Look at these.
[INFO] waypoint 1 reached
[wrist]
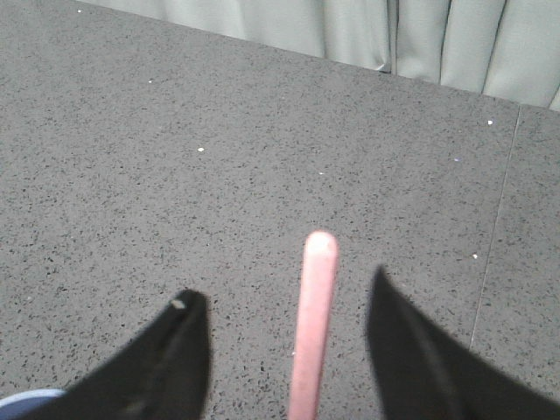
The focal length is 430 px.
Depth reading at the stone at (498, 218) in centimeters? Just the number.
37.0
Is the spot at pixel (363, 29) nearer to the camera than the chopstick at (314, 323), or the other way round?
chopstick at (314, 323)
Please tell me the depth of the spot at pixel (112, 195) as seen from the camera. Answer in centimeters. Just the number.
39.6
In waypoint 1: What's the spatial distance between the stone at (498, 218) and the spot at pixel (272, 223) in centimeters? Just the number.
19.3
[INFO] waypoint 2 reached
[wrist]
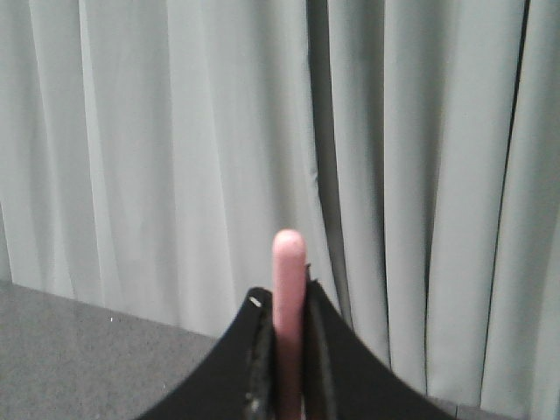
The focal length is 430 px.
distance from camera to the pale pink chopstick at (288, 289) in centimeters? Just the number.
9.6
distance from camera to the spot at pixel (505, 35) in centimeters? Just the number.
48.0
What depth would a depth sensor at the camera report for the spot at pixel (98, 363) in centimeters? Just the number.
70.7
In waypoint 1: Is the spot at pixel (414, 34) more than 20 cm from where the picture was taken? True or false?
True
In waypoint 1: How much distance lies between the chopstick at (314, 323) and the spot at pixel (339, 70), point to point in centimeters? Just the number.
48.1
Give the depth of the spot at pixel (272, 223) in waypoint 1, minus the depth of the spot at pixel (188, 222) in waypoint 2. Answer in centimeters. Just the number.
-39.3
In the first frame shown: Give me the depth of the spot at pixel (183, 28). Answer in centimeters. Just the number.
62.1
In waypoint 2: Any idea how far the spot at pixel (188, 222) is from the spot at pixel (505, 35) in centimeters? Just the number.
54.4
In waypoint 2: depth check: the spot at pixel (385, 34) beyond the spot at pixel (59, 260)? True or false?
False
